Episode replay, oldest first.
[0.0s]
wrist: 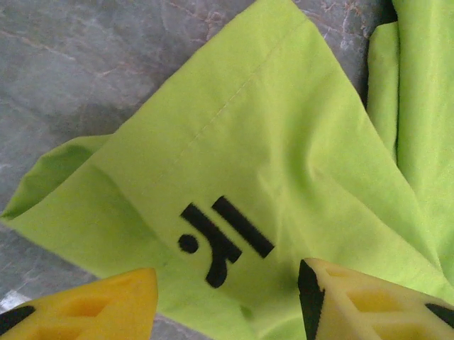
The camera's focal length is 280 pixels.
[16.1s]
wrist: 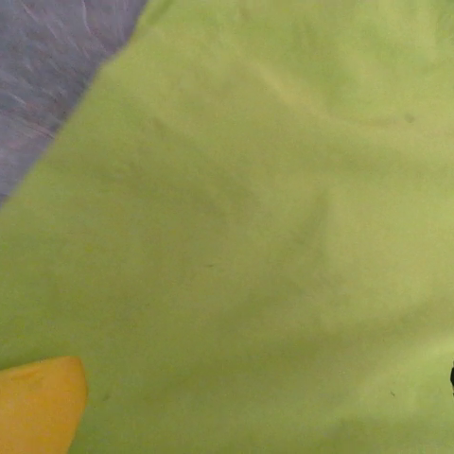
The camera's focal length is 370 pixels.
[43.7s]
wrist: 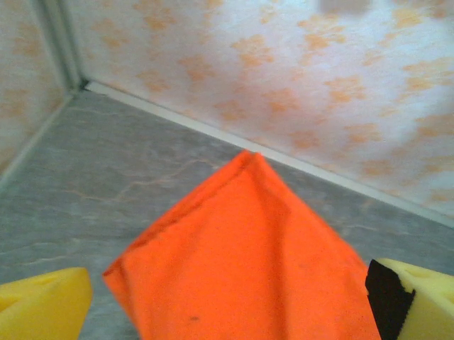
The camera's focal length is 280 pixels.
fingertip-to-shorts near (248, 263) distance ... 31.9 centimetres
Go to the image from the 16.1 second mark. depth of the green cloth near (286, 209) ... 15.2 centimetres
